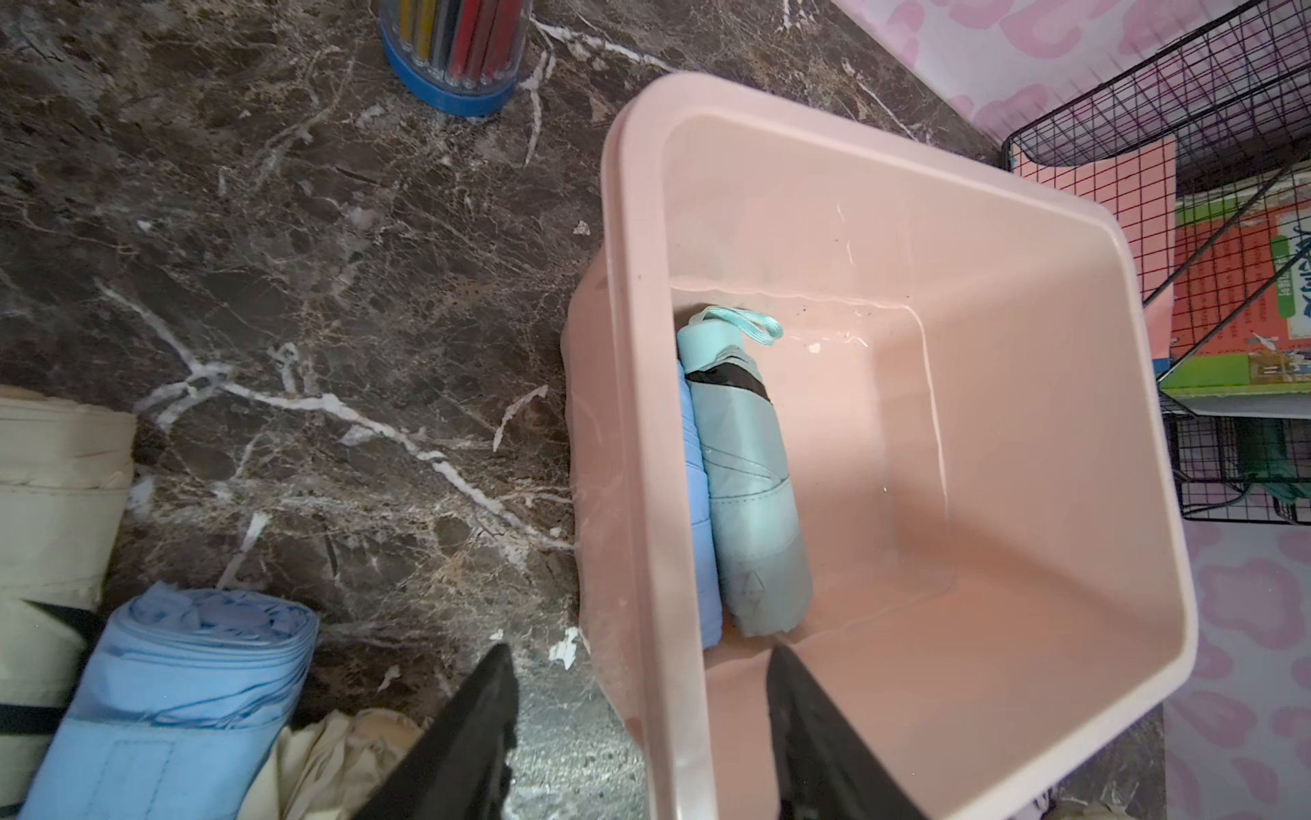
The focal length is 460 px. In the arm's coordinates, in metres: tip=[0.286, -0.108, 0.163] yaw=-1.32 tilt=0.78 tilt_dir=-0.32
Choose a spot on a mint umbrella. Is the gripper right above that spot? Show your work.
Mint umbrella: pixel (745, 490)
Spot straight below the gripper: (497, 566)
Gap right in the image ≈ 0.109 m
Gap up in the image ≈ 0.034 m
Image right, in the arm's axes = (cos(yaw), sin(yaw)) = (cos(-1.32), sin(-1.32)) = (0.248, -0.969)
Image up, in the arm's axes = (-sin(yaw), cos(yaw)) = (0.969, 0.248)
Move = gap right · image right + gap up · image up = 0.109 · (0.248, -0.969) + 0.034 · (0.969, 0.248) = (0.060, -0.097) m
New position = tip + move = (0.286, -0.108) + (0.060, -0.097) = (0.346, -0.205) m
Length of the move = √(0.060² + (-0.097)²) = 0.114 m
Lined up (within 0.02 m)? 0.114 ≥ 0.02, so no
